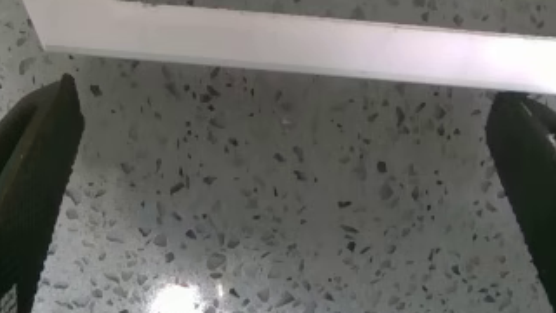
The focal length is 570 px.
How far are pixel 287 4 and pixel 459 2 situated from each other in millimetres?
46

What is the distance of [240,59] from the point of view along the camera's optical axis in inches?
4.36

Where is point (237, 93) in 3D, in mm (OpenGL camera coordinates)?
(-11, 17, -152)

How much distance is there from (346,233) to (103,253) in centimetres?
6.7

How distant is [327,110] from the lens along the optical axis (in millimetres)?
154

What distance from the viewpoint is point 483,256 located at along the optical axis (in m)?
0.160

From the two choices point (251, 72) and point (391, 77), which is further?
point (251, 72)

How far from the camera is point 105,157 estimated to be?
5.99 inches

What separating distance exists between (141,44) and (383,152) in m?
0.075

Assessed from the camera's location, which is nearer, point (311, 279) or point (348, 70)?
point (348, 70)

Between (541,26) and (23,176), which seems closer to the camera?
(23,176)

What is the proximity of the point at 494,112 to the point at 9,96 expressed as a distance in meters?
0.122

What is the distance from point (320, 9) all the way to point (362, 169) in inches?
1.75

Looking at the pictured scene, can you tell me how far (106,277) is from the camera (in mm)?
156

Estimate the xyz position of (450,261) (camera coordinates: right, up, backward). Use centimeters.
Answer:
(4.7, -2.9, -16.0)

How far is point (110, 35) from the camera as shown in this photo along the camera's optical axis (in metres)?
0.109

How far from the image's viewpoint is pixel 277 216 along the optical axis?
0.156 meters

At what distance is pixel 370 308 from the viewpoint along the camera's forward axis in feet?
0.527

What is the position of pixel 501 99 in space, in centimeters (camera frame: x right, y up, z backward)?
(4.6, 1.2, -12.1)

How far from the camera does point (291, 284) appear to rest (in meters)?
0.159

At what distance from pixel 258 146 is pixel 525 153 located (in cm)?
6.8
